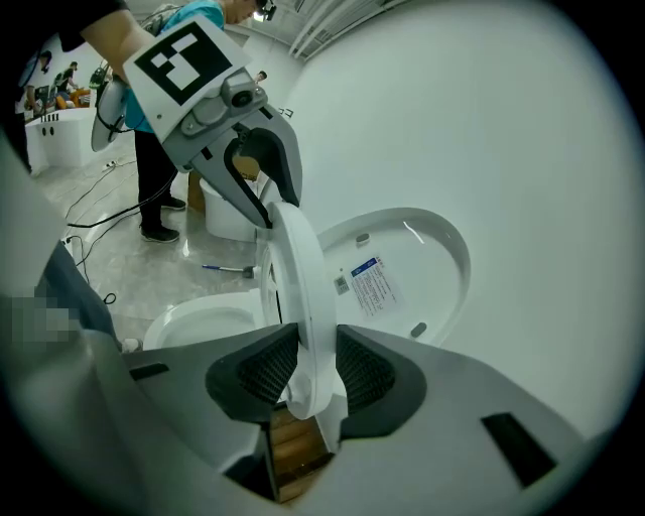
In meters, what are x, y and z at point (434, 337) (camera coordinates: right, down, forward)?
(0.226, 0.170, 0.238)

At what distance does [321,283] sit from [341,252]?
35.2cm

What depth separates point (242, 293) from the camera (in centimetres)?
51.9

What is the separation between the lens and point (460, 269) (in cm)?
24.8

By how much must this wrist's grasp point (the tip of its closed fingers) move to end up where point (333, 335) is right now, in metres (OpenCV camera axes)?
(0.017, 0.012, 0.003)

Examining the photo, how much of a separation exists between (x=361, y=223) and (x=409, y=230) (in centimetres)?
12.7

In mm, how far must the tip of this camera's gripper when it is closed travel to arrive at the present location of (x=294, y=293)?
26

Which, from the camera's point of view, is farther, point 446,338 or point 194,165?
point 446,338

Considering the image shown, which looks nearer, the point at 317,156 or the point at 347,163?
the point at 347,163

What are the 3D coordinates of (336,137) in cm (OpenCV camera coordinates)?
(9.4, -67.2, 78.0)

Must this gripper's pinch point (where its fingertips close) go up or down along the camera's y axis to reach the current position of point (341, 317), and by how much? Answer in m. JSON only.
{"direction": "down", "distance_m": 0.137}

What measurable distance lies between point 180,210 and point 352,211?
149.0 centimetres

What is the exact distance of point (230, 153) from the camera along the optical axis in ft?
0.369

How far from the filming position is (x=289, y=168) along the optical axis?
14.8cm

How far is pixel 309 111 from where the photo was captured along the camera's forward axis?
1238 millimetres

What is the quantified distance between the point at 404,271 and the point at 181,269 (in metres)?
1.217

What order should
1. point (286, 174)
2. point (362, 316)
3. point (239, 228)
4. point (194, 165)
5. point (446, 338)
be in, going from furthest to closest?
point (239, 228), point (362, 316), point (446, 338), point (286, 174), point (194, 165)

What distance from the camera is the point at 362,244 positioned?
0.422 metres

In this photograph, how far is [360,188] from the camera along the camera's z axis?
0.574 meters

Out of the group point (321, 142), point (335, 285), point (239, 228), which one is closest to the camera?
point (335, 285)

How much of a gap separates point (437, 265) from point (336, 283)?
0.276m

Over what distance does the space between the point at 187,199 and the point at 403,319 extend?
1.726m

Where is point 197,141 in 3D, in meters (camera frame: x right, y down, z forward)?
(-0.102, -0.091, 0.089)

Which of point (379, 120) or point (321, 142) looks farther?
point (321, 142)

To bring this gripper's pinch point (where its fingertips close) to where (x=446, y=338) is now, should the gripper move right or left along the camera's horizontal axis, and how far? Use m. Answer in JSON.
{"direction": "right", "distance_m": 0.241}

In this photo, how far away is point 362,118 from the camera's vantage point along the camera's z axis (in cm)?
61.6

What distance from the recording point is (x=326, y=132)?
2.931ft
